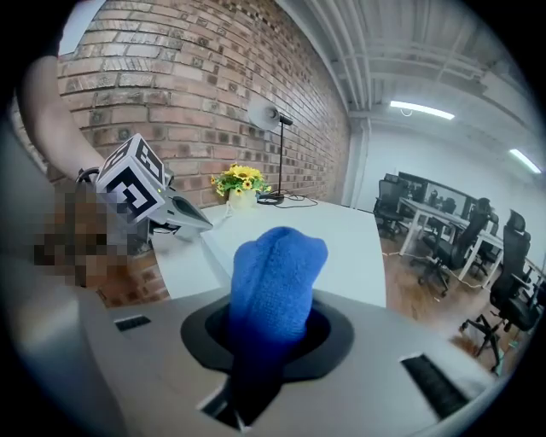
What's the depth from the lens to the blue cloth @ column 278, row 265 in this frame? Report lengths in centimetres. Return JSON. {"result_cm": 6.9}
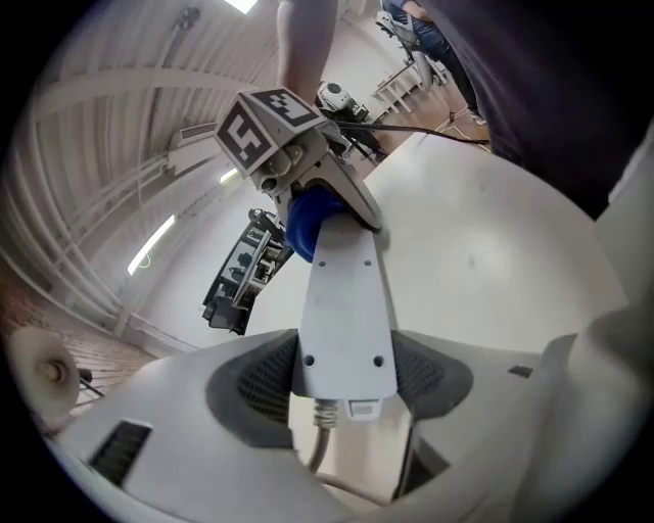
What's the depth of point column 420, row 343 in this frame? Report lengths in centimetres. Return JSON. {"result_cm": 6.7}
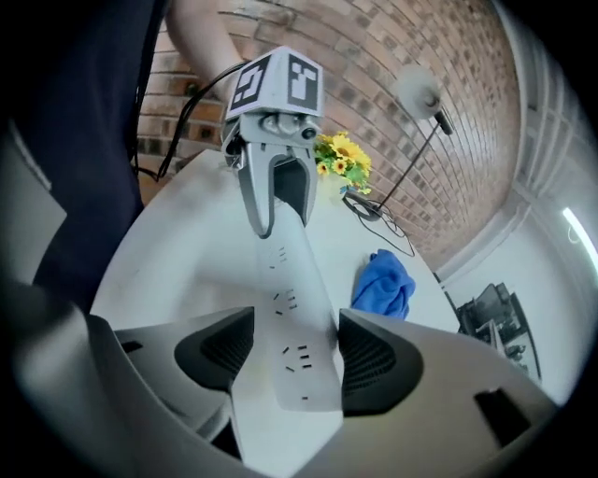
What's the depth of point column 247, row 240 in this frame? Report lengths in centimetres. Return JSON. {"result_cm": 18.4}
